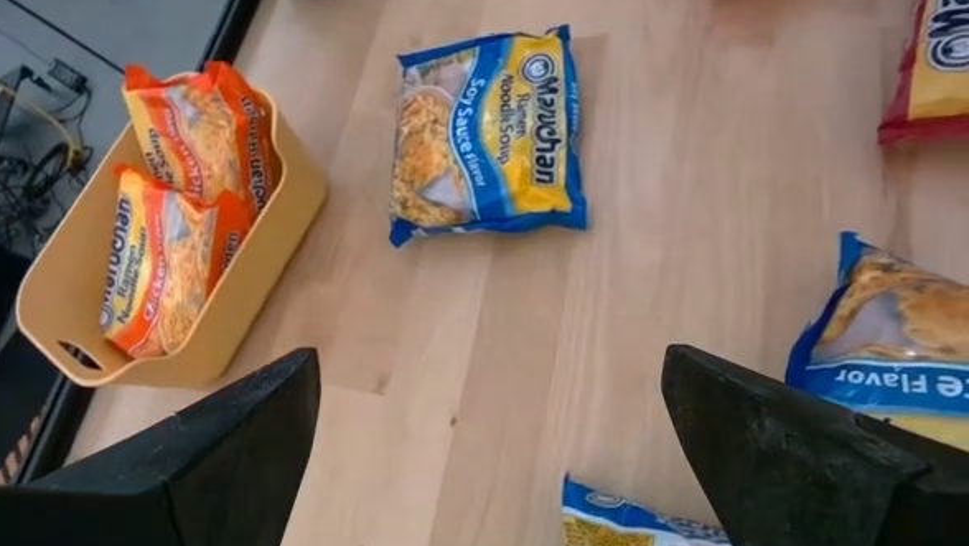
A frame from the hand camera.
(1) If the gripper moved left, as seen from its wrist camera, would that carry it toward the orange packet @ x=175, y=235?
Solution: yes
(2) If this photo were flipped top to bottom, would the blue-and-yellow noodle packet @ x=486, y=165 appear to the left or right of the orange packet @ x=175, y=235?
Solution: right
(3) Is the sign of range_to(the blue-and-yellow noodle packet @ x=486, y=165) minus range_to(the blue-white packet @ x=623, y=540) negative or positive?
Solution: positive
